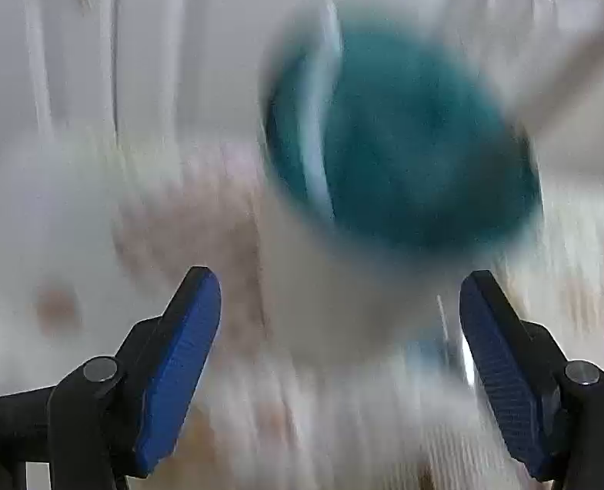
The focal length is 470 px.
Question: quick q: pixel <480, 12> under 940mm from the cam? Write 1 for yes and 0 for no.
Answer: 1

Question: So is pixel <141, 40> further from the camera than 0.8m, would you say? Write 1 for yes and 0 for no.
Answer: 0

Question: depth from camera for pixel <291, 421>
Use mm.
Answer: approx. 224mm

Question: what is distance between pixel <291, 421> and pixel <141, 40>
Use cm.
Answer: approx. 42.6cm

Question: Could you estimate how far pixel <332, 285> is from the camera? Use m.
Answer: approx. 0.179m

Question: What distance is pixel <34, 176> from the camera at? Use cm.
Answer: approx. 28.7cm

